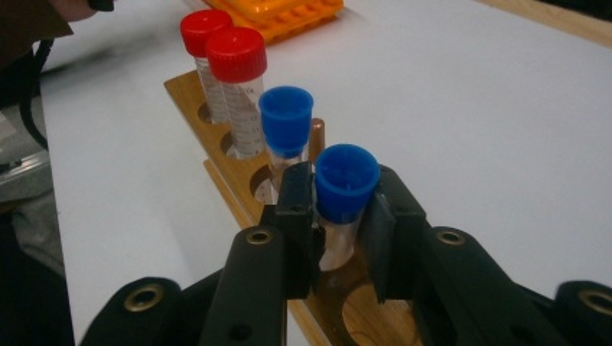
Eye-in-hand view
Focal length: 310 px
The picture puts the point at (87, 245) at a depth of 21.6 cm.
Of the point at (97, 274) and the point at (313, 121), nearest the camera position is the point at (313, 121).
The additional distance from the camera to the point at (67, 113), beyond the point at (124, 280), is 11.9 cm.
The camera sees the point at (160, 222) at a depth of 22.3 cm.
